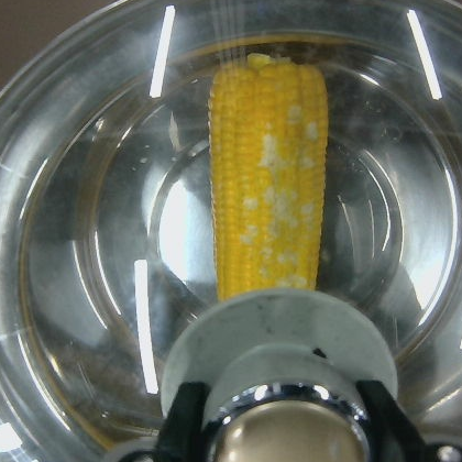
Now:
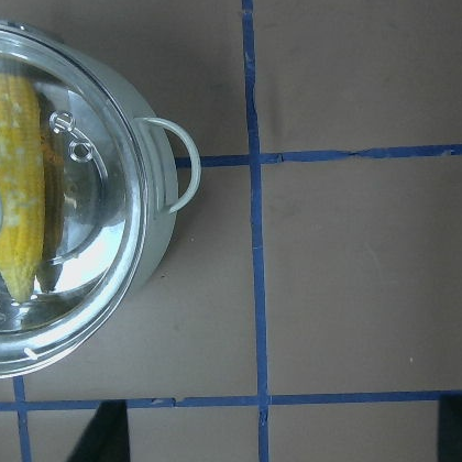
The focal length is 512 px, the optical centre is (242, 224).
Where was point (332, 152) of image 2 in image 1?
out of view
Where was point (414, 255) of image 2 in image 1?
out of view
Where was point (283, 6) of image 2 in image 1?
out of view
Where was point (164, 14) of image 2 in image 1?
out of view
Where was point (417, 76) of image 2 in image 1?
out of view
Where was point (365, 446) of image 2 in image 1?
out of view
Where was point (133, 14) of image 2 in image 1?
out of view
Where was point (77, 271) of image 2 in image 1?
hidden
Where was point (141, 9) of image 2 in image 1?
out of view
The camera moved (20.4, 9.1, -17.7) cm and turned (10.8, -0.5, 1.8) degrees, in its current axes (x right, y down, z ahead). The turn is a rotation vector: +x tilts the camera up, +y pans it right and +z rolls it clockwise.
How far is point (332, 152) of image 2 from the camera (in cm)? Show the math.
In image 1: out of view, so can't triangulate
Depth by eye ~ 47.5 cm
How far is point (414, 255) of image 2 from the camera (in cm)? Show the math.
In image 1: out of view, so can't triangulate
Depth by eye ~ 48.4 cm
